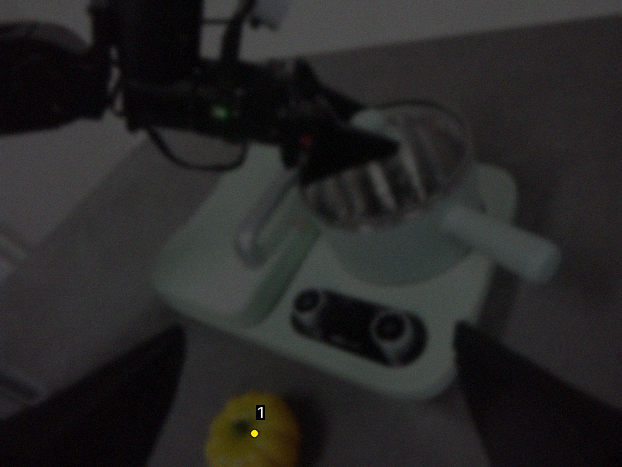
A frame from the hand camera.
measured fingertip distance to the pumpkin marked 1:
28 centimeters
